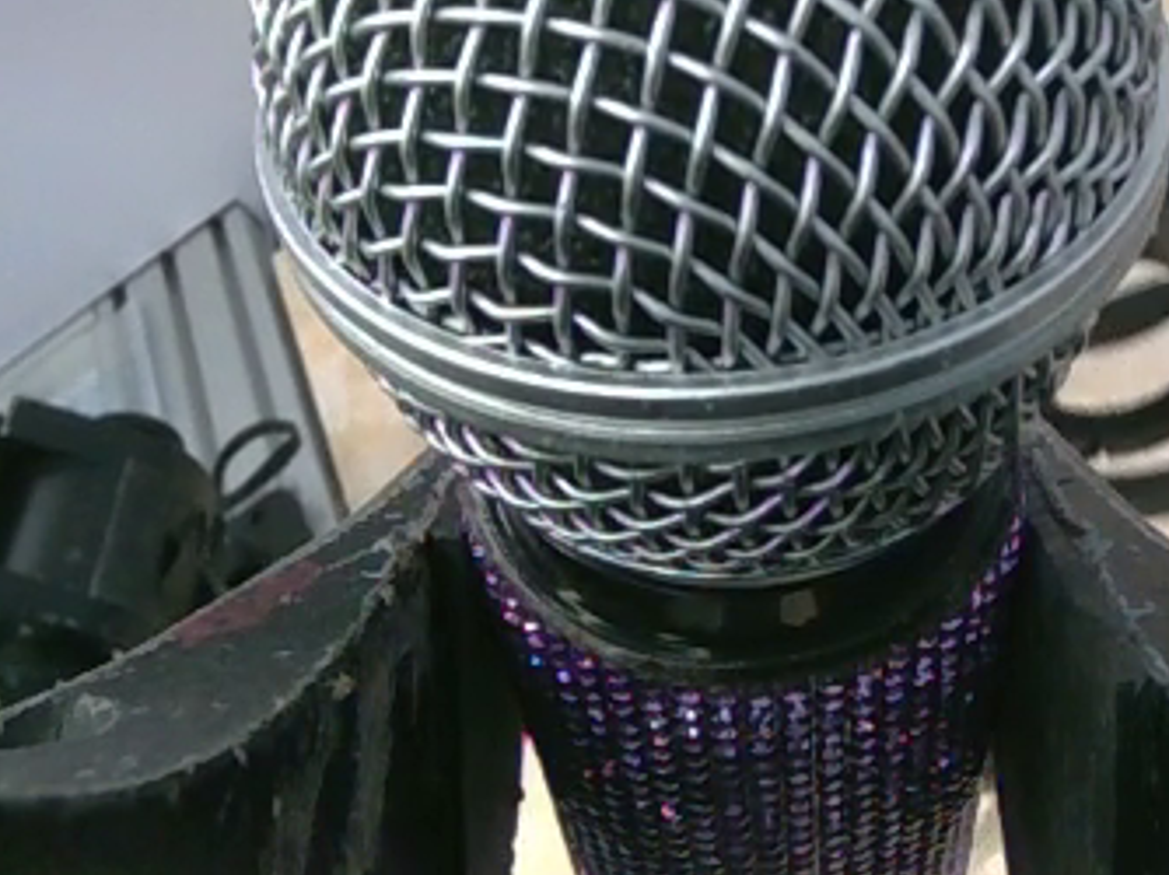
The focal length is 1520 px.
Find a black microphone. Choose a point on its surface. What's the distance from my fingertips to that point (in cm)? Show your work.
Where the fingertips would meet: pixel (768, 434), depth: about 14.9 cm
Black microphone: pixel (719, 71), depth: about 7.1 cm
Ahead = object depth - fingertip depth = 7.1 - 14.9 = -7.8 cm
Right of the fingertips: about 0.0 cm
Down from the fingertips: about -2.8 cm
Total distance = sqrt(ahead^2 + right^2 + down^2) = sqrt((-7.8)^2 + 0.0^2 + (-2.8)^2) = 8.3 cm
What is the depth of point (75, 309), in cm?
75.0
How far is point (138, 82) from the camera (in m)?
0.703
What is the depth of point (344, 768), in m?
0.076
